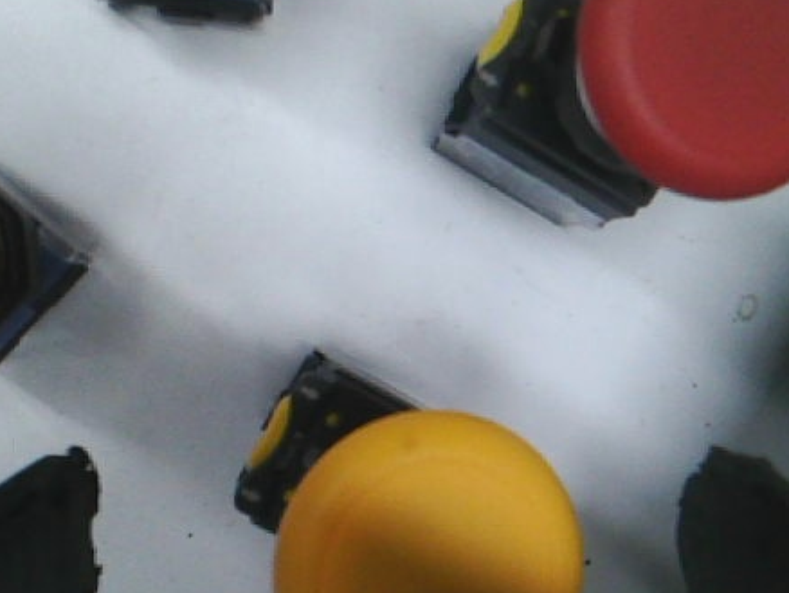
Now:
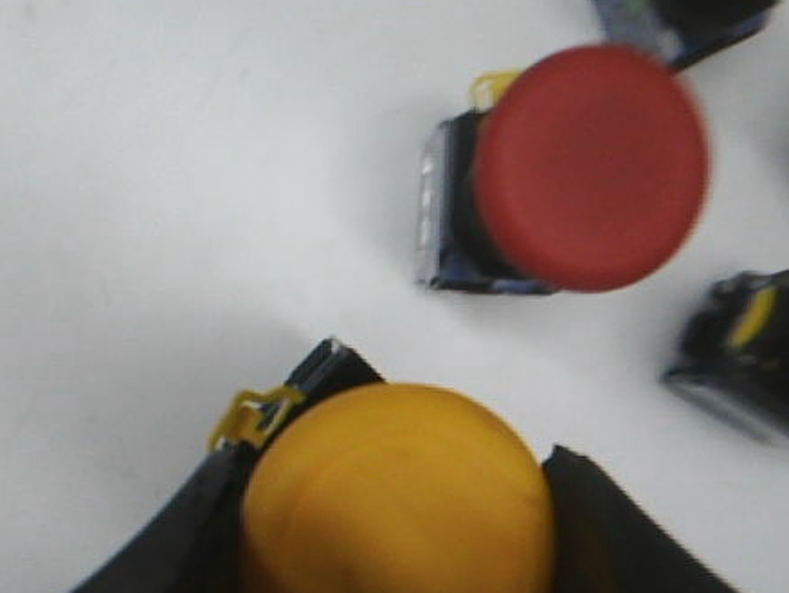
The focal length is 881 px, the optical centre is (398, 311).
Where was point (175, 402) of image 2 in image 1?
out of view
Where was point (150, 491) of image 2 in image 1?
out of view
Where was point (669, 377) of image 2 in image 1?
[438, 139]
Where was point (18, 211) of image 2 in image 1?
out of view
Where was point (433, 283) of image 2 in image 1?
out of view
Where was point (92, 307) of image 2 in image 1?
out of view
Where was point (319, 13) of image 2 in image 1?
out of view
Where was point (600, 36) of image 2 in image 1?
out of view
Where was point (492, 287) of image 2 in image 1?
out of view
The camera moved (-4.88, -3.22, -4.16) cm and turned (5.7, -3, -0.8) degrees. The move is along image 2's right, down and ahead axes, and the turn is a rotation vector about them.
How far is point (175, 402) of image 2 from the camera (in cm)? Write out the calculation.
Match in image 1: out of view, so can't triangulate
Estimated depth ~ 20.3 cm
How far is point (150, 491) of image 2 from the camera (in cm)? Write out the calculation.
Match in image 1: out of view, so can't triangulate
Estimated depth ~ 20.2 cm
